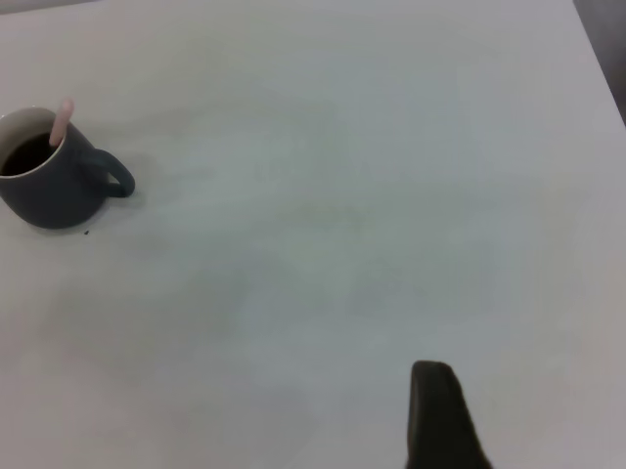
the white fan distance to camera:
not in this picture
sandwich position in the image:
not in this picture
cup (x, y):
(x=55, y=191)
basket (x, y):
basket not found
